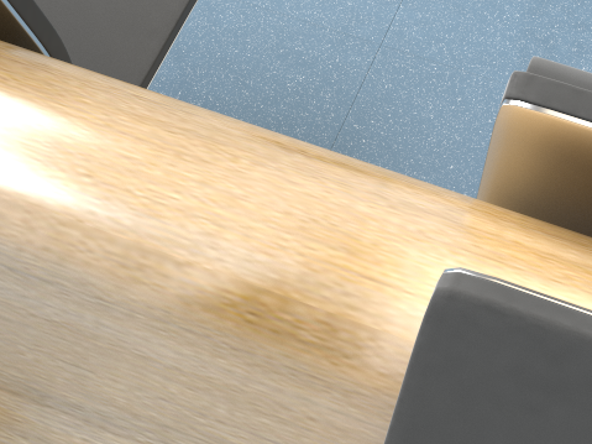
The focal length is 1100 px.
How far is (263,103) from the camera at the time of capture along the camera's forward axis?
76.9 inches

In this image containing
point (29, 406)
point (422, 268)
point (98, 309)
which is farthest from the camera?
point (29, 406)

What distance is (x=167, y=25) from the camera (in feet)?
4.91

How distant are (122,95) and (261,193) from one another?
0.16 metres

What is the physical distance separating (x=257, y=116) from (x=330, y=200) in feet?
3.58

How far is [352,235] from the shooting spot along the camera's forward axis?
2.76ft

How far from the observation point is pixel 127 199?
86 cm

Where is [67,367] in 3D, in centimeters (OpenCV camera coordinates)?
(-19, 12, 94)

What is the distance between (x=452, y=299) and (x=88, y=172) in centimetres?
33

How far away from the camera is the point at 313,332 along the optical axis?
0.83 meters

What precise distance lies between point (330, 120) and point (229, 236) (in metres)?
1.11

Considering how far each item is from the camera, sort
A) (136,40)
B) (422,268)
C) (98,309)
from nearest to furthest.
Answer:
(422,268), (98,309), (136,40)

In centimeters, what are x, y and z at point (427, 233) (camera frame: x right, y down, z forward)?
(10, 1, 84)

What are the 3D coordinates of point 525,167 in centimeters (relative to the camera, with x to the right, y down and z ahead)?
(19, -5, 92)

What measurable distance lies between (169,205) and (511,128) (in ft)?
0.89

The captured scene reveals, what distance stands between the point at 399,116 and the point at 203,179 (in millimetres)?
1127

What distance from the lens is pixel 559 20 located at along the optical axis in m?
2.11

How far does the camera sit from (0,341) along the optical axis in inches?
37.2

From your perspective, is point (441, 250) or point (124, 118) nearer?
point (441, 250)

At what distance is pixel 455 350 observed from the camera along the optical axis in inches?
28.0

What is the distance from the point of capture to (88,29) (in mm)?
1494

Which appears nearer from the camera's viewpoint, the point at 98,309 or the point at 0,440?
the point at 98,309
